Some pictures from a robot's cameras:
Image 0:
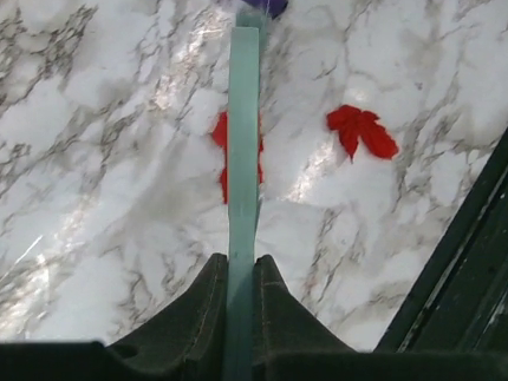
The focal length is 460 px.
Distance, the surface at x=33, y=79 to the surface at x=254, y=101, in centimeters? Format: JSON {"answer_cm": 28}
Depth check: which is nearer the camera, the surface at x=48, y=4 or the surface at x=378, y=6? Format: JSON {"answer": "surface at x=48, y=4"}
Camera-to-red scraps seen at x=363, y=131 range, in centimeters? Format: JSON {"answer_cm": 43}
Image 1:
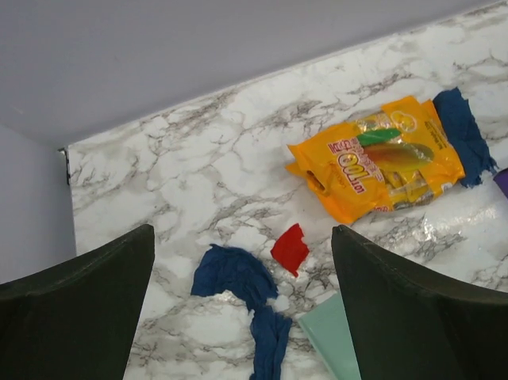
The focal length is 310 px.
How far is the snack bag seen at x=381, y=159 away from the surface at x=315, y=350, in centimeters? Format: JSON {"answer_cm": 26}
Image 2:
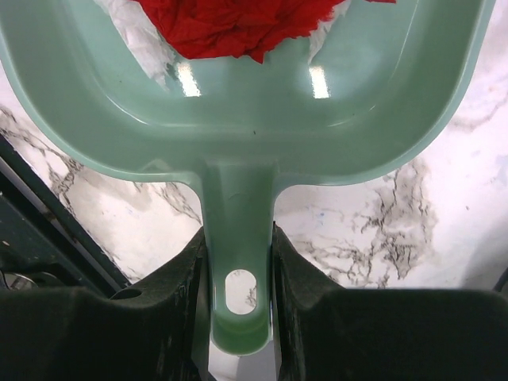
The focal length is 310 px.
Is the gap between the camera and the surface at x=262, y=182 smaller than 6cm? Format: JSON {"answer": false}
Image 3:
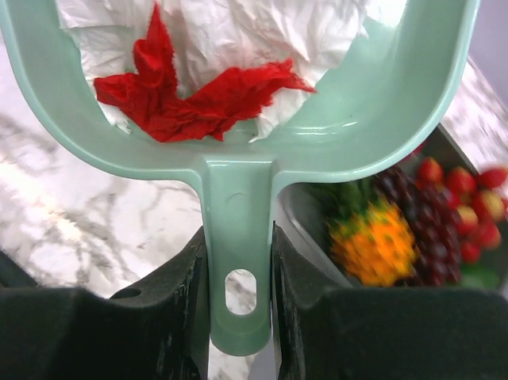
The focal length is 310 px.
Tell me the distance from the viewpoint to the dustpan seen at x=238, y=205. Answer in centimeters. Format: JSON {"answer_cm": 11}
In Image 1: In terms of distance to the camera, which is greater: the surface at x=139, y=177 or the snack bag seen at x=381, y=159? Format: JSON {"answer": "surface at x=139, y=177"}
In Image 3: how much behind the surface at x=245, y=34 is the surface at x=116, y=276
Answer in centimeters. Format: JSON {"answer_cm": 26}
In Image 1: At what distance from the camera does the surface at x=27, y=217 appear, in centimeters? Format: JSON {"answer_cm": 46}
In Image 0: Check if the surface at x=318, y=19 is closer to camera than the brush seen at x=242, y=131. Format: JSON {"answer": false}
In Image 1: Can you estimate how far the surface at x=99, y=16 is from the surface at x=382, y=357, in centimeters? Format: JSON {"answer_cm": 42}
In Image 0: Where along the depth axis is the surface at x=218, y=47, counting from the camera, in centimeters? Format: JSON {"answer_cm": 40}
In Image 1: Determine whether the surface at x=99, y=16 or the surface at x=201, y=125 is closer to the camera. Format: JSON {"answer": "surface at x=99, y=16"}
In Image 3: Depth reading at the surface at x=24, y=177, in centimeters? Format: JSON {"answer_cm": 36}
